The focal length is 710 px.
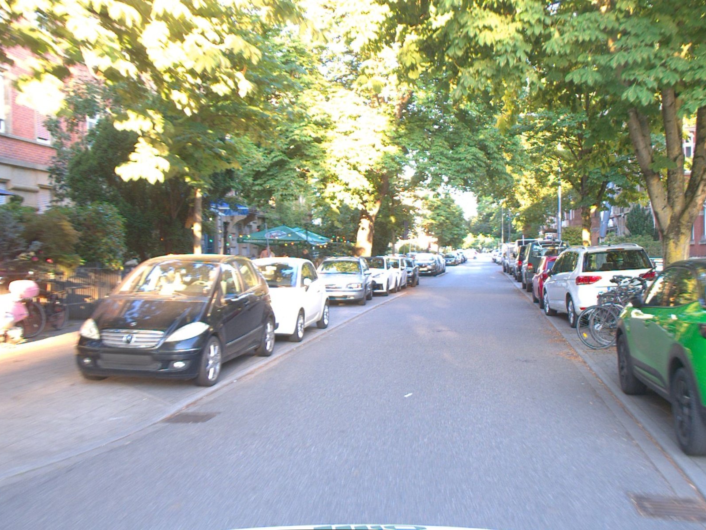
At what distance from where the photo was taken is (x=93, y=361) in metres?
8.73

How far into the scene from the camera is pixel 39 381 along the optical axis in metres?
8.71

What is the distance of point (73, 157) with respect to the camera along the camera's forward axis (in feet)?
77.2

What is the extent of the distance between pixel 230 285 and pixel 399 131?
2290 cm

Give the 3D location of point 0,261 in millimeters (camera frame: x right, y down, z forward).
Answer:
(-7370, -63, 14702)

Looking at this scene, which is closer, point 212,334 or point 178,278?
point 212,334

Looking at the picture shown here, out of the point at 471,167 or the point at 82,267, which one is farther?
the point at 471,167

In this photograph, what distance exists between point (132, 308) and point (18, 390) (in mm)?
1570

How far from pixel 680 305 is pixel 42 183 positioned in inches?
950

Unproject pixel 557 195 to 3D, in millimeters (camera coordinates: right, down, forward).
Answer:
(15064, -4913, 53103)

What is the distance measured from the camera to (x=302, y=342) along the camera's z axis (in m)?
12.8

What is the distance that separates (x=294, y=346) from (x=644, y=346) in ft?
20.7

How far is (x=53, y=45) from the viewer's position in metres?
6.65

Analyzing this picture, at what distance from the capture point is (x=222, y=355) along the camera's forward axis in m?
9.16

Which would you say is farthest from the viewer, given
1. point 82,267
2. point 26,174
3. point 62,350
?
point 26,174

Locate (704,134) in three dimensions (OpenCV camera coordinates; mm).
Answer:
(6156, -2176, 12644)

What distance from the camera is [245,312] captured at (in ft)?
33.6

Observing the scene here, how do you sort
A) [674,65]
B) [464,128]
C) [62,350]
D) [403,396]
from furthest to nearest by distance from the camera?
1. [464,128]
2. [62,350]
3. [674,65]
4. [403,396]

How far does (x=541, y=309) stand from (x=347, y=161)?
39.2 ft

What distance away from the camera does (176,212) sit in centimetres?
2071

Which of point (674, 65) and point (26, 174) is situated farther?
point (26, 174)

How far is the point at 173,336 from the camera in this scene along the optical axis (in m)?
8.66

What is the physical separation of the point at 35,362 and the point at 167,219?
37.3 ft
